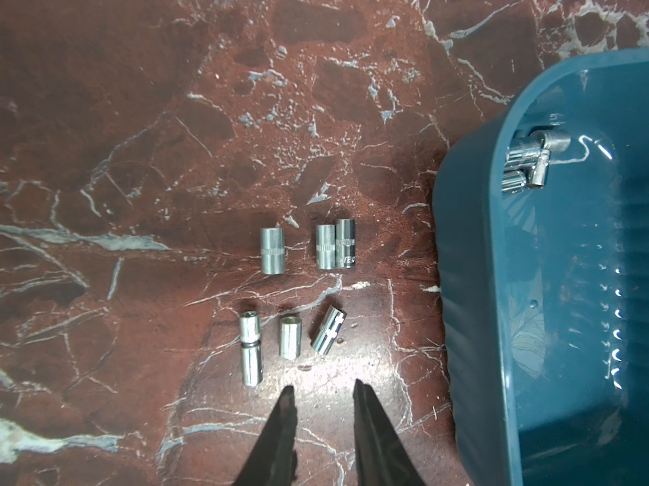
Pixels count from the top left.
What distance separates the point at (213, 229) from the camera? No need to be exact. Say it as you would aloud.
One hundred fifty-one millimetres
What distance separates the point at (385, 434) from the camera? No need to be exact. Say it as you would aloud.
Seventy millimetres
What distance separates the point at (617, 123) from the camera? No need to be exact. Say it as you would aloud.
One hundred seventy-one millimetres
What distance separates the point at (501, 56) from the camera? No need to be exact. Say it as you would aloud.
One hundred seventy-three millimetres
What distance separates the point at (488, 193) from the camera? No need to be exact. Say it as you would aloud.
One hundred four millimetres
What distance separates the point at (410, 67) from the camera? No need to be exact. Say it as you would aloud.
One hundred sixty-three millimetres
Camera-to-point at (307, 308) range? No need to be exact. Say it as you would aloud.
One hundred sixty-three millimetres
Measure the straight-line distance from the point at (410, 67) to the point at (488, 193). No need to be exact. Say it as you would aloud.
One hundred one millimetres
